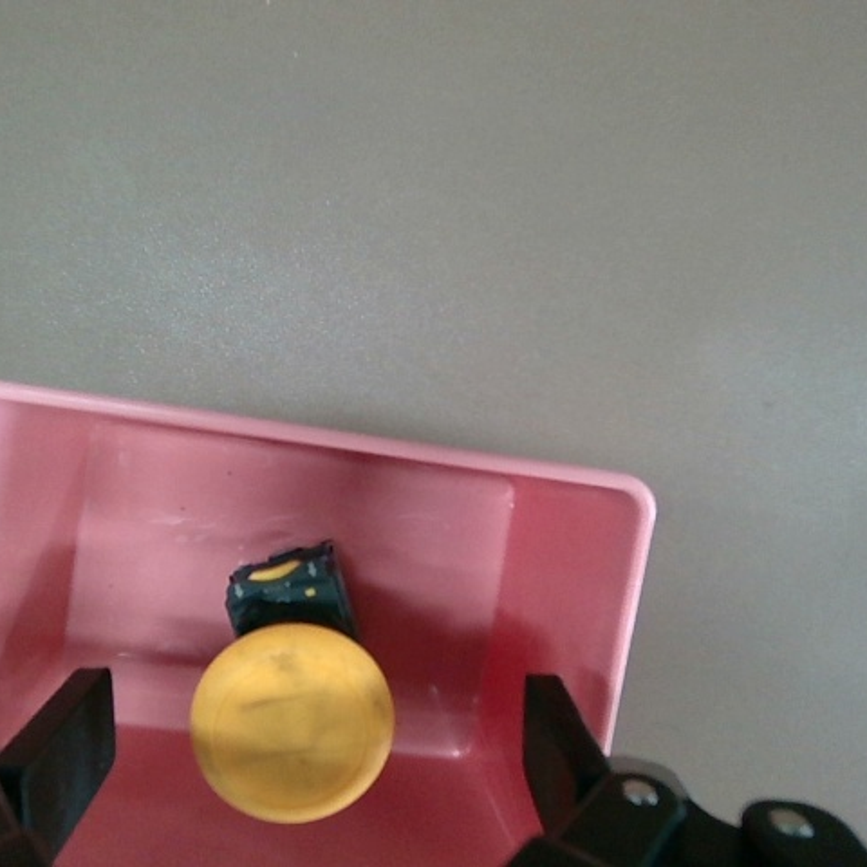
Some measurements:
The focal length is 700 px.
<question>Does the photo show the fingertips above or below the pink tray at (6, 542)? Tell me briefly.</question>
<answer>In the photo, the fingertips are below the pink tray at (6, 542).</answer>
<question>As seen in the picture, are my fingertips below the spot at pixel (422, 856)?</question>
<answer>No.</answer>
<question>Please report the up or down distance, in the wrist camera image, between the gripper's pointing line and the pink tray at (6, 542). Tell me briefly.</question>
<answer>Target offset 0.036 metres up.</answer>
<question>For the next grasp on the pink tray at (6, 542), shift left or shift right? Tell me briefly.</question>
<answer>The answer is left.</answer>
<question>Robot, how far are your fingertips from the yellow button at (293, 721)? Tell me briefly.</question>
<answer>approx 0.033 metres</answer>
